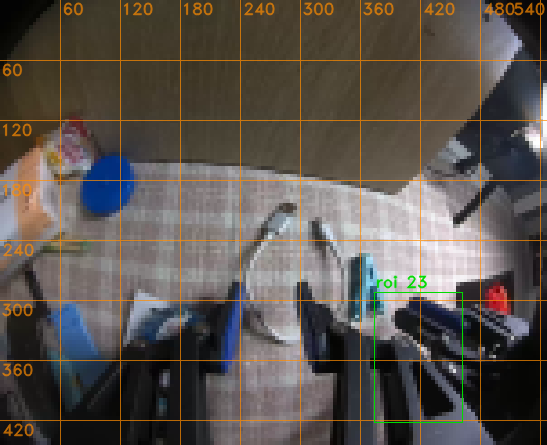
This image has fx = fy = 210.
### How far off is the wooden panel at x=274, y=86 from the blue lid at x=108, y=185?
Roughly 158 millimetres.

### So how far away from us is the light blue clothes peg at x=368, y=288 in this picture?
Roughly 182 millimetres.

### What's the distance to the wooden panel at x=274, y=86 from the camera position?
Roughly 113 millimetres.

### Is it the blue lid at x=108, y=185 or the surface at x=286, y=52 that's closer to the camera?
The surface at x=286, y=52.

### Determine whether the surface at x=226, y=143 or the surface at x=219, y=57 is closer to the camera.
The surface at x=219, y=57.

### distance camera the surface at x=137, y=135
Roughly 141 millimetres.

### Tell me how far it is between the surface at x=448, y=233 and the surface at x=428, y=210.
Roughly 69 millimetres.

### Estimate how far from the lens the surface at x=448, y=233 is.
Roughly 260 millimetres.

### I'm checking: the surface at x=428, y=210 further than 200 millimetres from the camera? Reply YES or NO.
YES.

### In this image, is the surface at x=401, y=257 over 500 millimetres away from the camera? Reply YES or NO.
NO.

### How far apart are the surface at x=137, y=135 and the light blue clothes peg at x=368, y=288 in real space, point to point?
Roughly 252 millimetres.

